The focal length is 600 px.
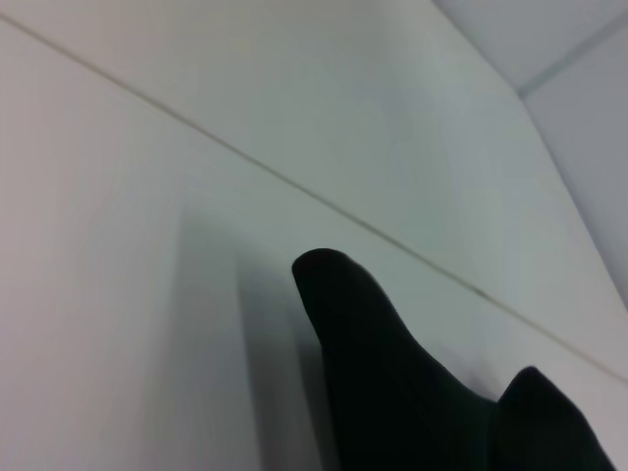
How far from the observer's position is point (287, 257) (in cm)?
28.9

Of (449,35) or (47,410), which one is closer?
(47,410)

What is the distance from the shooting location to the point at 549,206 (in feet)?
2.577

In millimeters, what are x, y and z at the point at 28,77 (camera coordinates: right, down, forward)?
(-104, -61, 225)

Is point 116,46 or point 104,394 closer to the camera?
point 104,394

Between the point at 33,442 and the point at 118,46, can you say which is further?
the point at 118,46

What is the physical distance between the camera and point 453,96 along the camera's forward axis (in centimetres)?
69.6

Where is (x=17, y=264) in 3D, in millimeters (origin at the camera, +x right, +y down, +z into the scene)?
(-87, 8, 181)

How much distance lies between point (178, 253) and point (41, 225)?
0.054 m

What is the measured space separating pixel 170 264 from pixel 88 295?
4.0 centimetres

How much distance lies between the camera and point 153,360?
0.199m

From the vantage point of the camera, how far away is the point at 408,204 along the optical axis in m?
0.437

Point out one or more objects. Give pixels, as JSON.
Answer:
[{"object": "shirt", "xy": [393, 392]}]

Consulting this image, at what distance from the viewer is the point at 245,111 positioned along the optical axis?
331 millimetres

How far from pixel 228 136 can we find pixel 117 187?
88 millimetres

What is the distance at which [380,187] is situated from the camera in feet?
1.360

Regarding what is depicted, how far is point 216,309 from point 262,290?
0.105 feet

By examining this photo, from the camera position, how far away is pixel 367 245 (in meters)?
0.357
